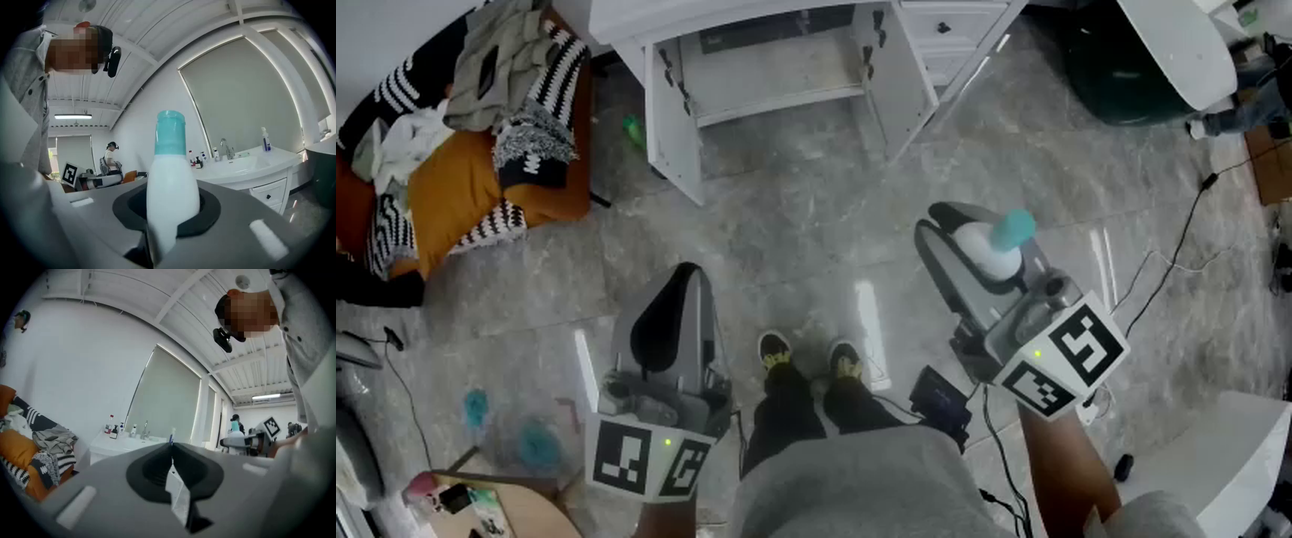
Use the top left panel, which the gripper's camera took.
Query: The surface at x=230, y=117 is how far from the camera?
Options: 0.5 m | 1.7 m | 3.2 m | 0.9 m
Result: 0.9 m
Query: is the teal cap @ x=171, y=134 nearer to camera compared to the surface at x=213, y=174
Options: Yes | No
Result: Yes
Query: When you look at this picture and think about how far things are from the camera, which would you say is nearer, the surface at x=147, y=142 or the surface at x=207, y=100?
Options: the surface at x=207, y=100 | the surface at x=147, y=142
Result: the surface at x=207, y=100
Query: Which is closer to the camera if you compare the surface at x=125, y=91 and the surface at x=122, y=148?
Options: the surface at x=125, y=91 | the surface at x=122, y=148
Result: the surface at x=125, y=91
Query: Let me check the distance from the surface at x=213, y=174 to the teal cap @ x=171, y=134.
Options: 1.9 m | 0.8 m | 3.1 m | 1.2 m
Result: 0.8 m
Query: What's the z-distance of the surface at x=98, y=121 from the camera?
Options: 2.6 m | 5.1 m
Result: 2.6 m
